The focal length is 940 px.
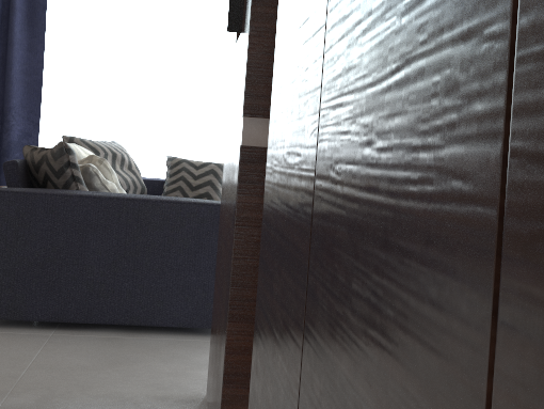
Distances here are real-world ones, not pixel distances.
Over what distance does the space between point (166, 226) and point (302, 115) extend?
8.69ft

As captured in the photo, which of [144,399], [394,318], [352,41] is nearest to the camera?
[394,318]

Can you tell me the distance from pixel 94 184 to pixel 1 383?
50.9 inches

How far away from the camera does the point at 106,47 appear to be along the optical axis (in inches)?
267

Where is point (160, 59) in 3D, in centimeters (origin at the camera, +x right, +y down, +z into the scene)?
(-80, -105, 681)

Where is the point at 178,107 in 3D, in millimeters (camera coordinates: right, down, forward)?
(-675, -708, 6884)

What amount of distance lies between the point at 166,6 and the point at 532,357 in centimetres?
670

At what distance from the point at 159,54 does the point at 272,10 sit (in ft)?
16.1

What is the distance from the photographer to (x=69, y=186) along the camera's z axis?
12.1 feet

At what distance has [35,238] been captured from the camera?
3530mm

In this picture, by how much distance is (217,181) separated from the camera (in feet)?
20.2

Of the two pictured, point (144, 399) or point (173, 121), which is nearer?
point (144, 399)

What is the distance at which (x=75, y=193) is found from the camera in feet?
11.6

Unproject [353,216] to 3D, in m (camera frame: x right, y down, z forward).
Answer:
(0.06, 0.01, 0.64)

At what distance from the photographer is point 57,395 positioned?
104 inches

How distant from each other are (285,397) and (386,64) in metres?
0.47

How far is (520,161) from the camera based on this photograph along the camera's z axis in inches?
12.9

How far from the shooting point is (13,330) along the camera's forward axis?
3.51 meters

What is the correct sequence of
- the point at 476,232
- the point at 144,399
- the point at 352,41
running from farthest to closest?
the point at 144,399 > the point at 352,41 > the point at 476,232

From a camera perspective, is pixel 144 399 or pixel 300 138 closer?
pixel 300 138

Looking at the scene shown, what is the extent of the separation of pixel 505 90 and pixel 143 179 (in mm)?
5962

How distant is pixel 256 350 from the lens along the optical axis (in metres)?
1.29

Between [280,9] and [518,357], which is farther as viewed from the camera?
[280,9]
